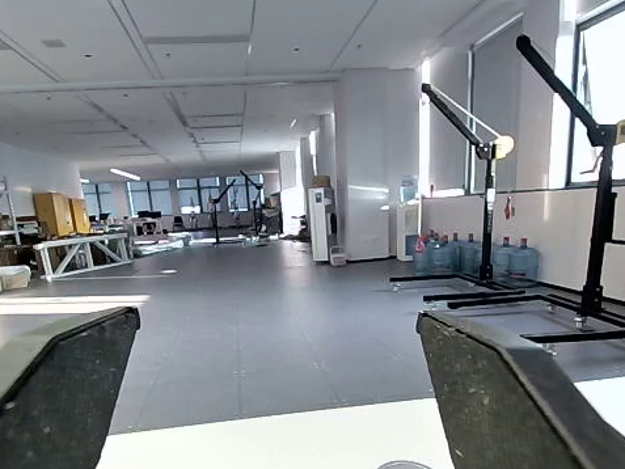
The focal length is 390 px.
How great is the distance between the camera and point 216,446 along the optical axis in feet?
1.203

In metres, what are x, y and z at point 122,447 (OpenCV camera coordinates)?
(-0.192, 0.214, 0.368)

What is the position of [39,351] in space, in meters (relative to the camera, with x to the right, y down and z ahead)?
(-0.044, 0.019, 0.060)

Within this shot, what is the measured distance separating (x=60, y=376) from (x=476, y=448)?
0.074 m

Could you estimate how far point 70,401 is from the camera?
0.064 metres

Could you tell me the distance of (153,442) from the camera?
0.377 meters

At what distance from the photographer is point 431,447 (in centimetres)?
35.5

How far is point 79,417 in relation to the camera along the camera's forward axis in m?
0.066

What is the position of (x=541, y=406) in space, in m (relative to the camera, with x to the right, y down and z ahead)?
(0.033, 0.025, 0.056)

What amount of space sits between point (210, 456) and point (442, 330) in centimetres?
34.9

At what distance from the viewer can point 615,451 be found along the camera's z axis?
49 mm

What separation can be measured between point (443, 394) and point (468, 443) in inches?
0.46

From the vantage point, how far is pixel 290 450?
0.357 meters

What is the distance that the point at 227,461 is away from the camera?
34.3 centimetres

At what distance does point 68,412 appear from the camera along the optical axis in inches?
2.50

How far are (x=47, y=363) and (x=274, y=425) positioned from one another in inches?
15.19
